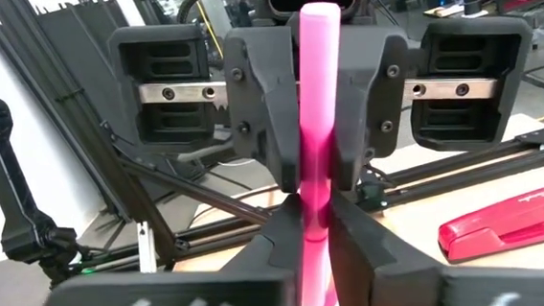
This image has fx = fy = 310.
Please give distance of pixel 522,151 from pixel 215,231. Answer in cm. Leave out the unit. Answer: 58.9
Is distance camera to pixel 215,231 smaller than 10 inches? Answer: No
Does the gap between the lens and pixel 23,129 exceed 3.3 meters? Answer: No
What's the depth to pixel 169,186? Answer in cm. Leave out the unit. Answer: 53.9
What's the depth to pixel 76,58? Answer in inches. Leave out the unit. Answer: 103.6
